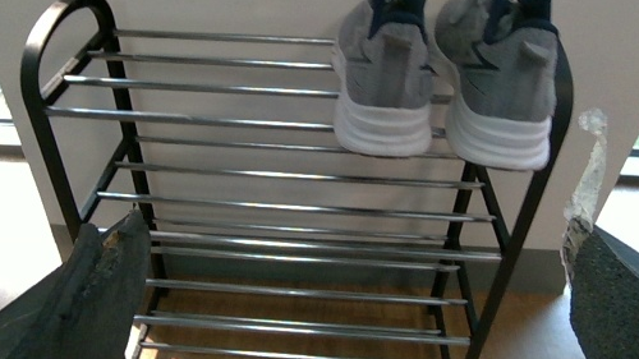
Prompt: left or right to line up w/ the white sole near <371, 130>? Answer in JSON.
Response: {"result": "right"}

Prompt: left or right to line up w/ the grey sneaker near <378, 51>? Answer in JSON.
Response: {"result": "right"}

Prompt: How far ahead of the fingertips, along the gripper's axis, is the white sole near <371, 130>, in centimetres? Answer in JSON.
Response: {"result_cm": 24.8}

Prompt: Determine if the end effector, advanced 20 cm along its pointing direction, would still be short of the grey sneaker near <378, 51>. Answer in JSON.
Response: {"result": true}

